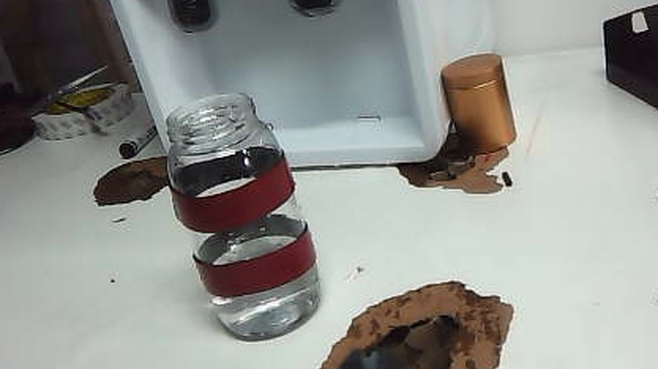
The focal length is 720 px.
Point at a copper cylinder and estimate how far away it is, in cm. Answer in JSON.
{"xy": [471, 79], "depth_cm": 53.0}
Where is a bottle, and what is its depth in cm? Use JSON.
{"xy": [229, 174], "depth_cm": 36.0}
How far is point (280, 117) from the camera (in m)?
0.633
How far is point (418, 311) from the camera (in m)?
0.390
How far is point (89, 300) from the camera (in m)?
0.480
